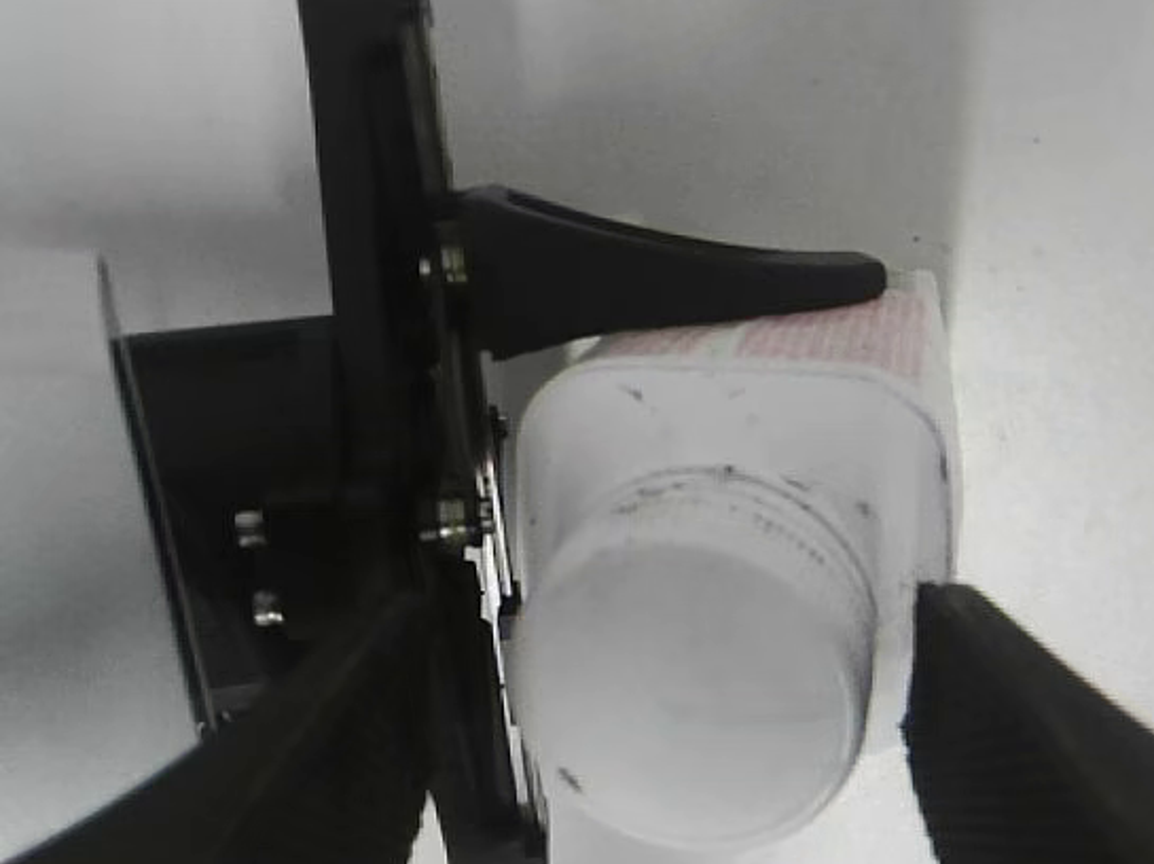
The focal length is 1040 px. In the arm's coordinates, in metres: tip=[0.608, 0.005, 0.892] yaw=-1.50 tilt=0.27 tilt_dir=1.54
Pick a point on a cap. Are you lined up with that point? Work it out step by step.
Cap: pixel (689, 699)
Going straight down, the gripper lands at: (672, 664)
Error right in the image ≈ 0.004 m
Error up in the image ≈ 0.005 m, ignoring height (the point only appears below the landing spot because of the viewpoint)
Image right, in the arm's axes = (cos(yaw), sin(yaw)) = (cos(-1.50), sin(-1.50)) = (0.071, -0.997)
Image up, in the arm's axes = (-sin(yaw), cos(yaw)) = (0.997, 0.071)
Move = error right * image right + error up * image up = 0.004 * (0.071, -0.997) + 0.005 * (0.997, 0.071) = (0.005, -0.004) m
Target = tip + move = (0.608, 0.005) + (0.005, -0.004) = (0.613, 0.001) m
Distance to move = sqrt(0.005^2 + (-0.004)^2) = 0.006 m
Lined up (within 0.02 m)? 0.006 < 0.02, so yes
